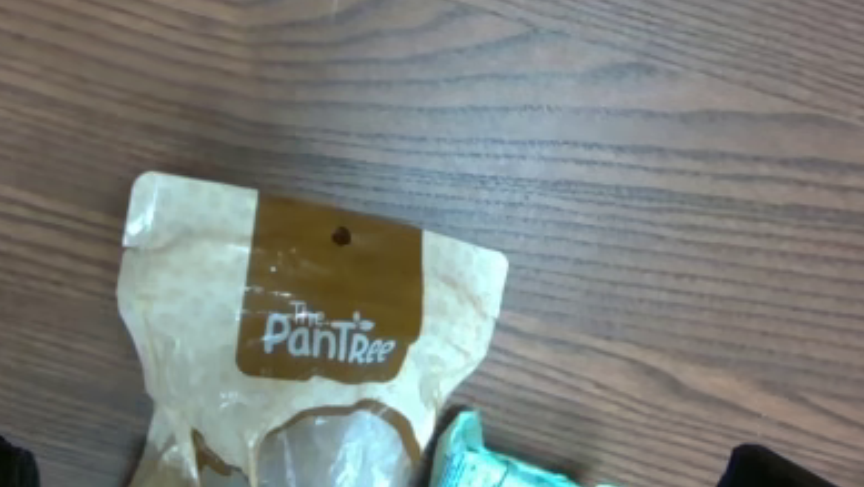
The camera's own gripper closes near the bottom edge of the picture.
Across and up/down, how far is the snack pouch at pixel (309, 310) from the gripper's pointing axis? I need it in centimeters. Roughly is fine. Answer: 2 centimeters to the left, 7 centimeters down
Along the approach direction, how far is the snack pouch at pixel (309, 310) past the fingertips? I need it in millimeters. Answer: 142 millimeters
